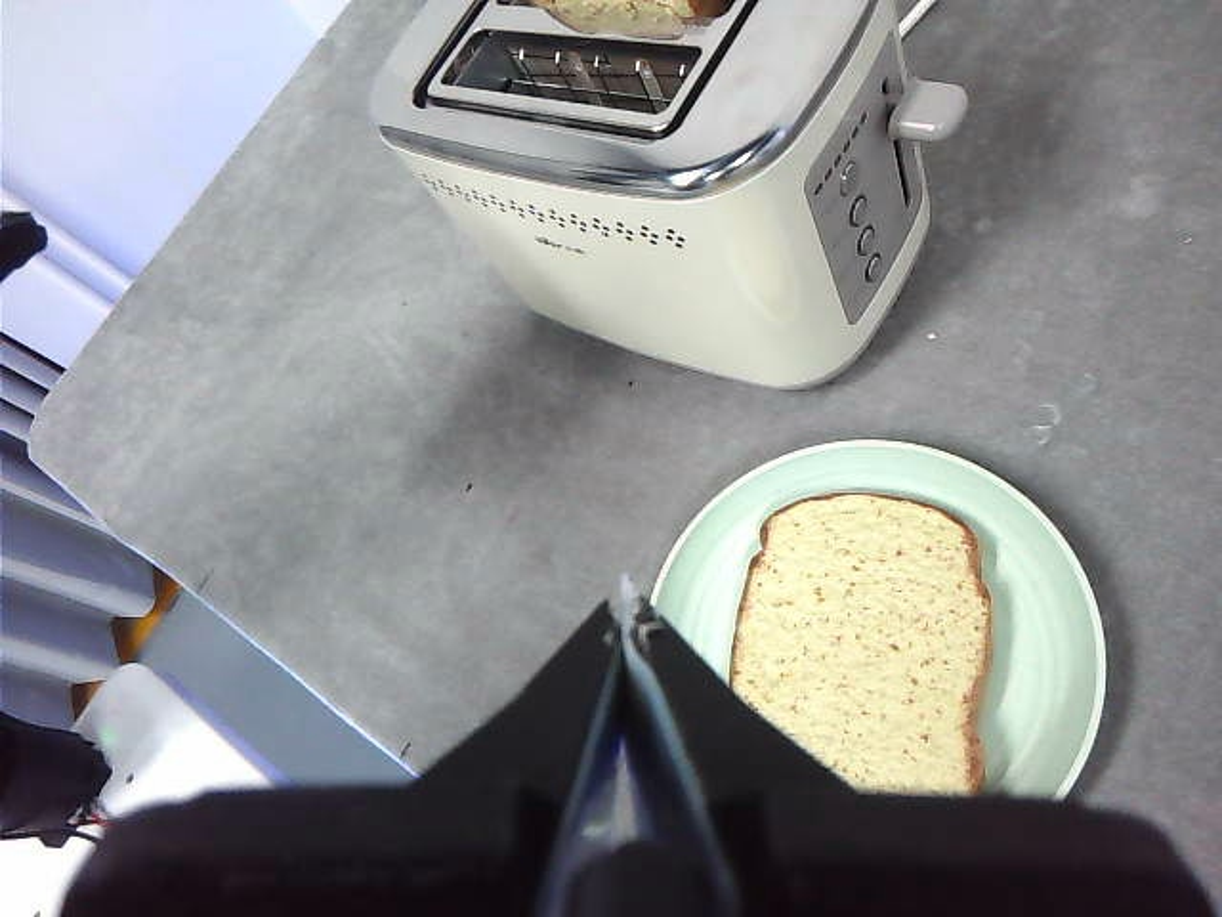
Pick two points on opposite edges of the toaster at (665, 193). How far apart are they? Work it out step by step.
Actual size ≈ 26.0 cm
Opposite edges: (432, 193), (927, 193)
Apparent size = 927 - 432 = 495 px
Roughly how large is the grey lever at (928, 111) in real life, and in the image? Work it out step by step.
Actual size ≈ 2.8 cm
Opposite edges: (896, 108), (962, 115)
Apparent size = sqrt((962 - 896)^2 + (115 - 108)^2) = 66 px
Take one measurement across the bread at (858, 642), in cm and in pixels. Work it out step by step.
Actual size ≈ 11.3 cm
Opposite edges: (735, 635), (988, 650)
Apparent size = sqrt((988 - 735)^2 + (650 - 635)^2) = 253 px
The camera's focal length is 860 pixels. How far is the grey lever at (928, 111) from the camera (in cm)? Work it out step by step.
Distance from the camera = focal length * actual size / apparent size = 860 * 2.8 / 66 = 36.5 cm
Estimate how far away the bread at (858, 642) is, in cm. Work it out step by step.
Distance from the camera = focal length * actual size / apparent size = 860 * 11.3 / 253 = 38.4 cm
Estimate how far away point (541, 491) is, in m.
0.526
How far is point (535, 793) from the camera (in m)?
0.069
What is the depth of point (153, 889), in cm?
5.2
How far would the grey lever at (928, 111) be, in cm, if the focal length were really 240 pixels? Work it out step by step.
Distance from the camera = focal length * actual size / apparent size = 240 * 2.8 / 66 = 10.2 cm
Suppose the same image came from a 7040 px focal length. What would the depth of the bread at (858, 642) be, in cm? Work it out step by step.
Distance from the camera = focal length * actual size / apparent size = 7040 * 11.3 / 253 = 314.4 cm
